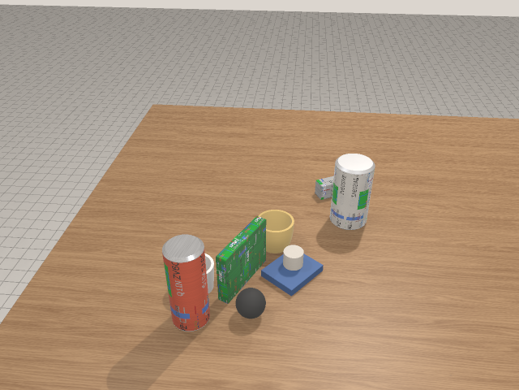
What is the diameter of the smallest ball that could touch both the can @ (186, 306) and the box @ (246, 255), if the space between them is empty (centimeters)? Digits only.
2.4
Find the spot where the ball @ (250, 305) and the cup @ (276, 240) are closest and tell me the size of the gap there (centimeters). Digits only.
10.8
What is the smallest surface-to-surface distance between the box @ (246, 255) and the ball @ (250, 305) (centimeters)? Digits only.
1.7
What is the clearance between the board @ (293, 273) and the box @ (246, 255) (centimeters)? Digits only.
1.1
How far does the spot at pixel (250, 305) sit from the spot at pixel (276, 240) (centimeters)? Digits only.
14.7
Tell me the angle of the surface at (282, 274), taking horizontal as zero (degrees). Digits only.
0
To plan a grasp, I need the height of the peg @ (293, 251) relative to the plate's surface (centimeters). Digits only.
2.5
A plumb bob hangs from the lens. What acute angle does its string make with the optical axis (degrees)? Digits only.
56
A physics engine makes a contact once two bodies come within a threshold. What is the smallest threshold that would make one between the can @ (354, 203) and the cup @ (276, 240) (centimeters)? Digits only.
8.6
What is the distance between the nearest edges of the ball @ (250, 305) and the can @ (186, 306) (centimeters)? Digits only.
3.7
